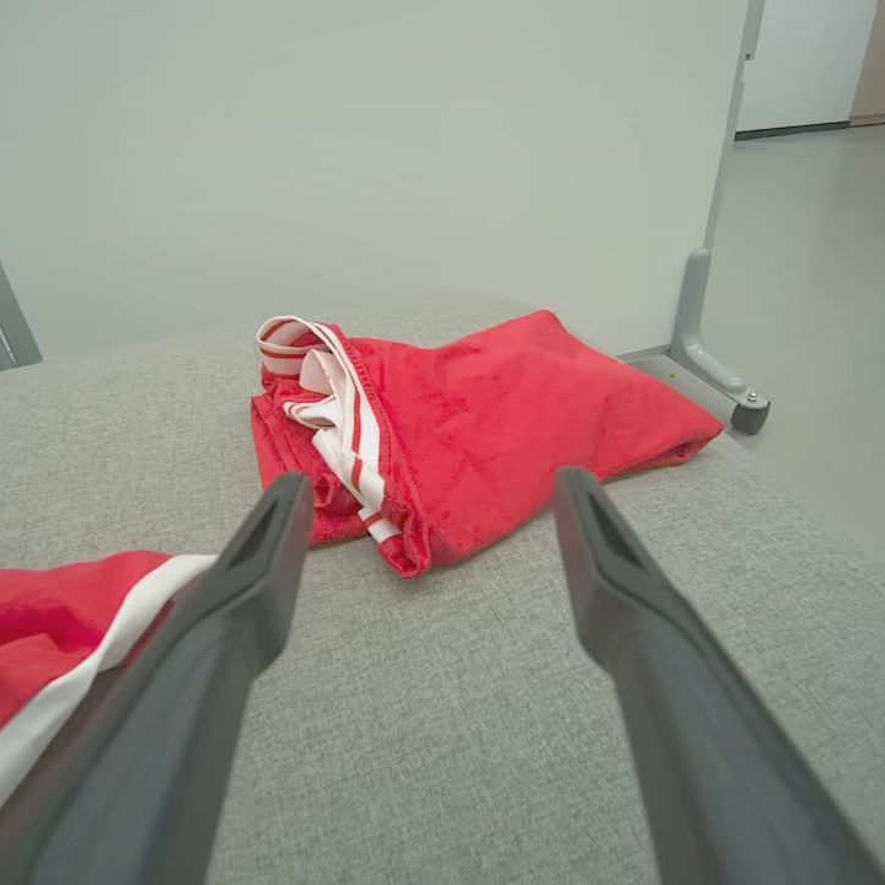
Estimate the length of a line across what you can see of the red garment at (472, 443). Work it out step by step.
True size ≈ 23.3 cm
Opposite edges: (257, 449), (710, 438)
Size in the image = √((710 - 257)² + (449 - 438)²) = 453 px
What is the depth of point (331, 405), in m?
0.286
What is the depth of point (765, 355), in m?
1.284
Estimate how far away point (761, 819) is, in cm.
5.4
